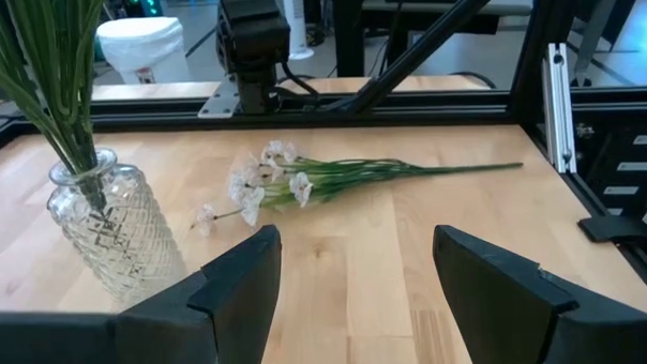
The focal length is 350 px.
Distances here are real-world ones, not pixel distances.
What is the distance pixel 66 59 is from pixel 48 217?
11.03 inches

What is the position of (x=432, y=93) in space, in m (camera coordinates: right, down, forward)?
(0.163, -0.133, 0.521)

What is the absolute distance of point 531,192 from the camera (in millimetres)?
359

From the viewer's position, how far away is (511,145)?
0.432 metres

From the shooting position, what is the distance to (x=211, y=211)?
1.174ft

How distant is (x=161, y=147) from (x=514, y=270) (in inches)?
19.19

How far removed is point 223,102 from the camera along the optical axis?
0.521 meters

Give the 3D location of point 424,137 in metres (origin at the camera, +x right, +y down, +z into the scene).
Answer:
(0.134, -0.059, 0.459)

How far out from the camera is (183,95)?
613mm

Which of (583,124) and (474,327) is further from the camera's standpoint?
(583,124)

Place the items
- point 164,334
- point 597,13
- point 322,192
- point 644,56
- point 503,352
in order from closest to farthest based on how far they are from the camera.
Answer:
point 164,334 → point 503,352 → point 322,192 → point 597,13 → point 644,56

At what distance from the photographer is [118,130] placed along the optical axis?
0.520 meters

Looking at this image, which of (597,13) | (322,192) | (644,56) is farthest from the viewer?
(644,56)

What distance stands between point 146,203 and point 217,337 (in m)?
0.203

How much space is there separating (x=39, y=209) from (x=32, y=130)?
218mm

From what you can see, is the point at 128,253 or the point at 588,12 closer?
the point at 128,253

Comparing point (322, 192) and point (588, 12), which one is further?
point (588, 12)

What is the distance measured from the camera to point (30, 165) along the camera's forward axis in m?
0.458

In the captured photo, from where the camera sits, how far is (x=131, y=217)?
0.227 meters

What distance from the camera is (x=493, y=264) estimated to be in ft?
0.248

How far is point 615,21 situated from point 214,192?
3.474 meters

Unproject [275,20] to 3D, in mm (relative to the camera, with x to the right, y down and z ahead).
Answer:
(-58, -196, 423)

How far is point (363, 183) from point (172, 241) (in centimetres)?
20.1
